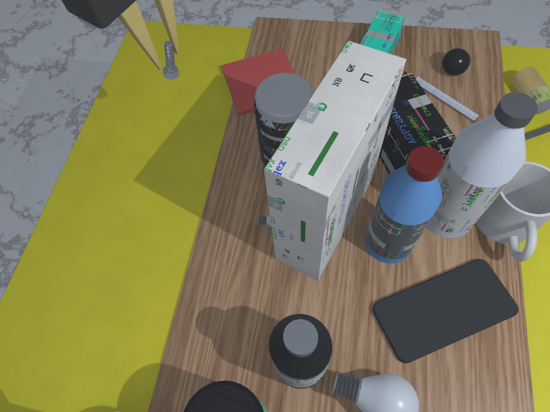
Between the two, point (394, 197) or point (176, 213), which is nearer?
point (394, 197)

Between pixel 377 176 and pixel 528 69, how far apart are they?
0.893ft

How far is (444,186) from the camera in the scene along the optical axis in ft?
1.577

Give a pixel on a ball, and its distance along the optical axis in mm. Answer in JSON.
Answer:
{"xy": [456, 61], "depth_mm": 644}

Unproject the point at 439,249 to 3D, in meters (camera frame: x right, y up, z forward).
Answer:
(0.203, -0.054, 0.545)

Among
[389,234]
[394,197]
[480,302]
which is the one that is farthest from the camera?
[480,302]

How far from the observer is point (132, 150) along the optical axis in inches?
25.34

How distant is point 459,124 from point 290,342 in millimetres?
429

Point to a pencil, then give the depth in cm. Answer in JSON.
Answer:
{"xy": [448, 100], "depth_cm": 64.2}

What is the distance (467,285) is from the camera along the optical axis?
1.687ft

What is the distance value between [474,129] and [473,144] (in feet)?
0.049

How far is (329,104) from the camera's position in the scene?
0.390 metres

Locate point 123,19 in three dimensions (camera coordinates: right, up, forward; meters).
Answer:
(-0.135, 0.167, 0.383)

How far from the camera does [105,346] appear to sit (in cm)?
51.0

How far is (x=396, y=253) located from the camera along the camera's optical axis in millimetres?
510

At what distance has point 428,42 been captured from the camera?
0.712 m

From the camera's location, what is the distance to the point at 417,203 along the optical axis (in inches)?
16.39

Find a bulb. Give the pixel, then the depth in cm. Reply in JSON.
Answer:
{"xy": [377, 392], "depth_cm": 42.8}

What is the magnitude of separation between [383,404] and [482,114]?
0.434m
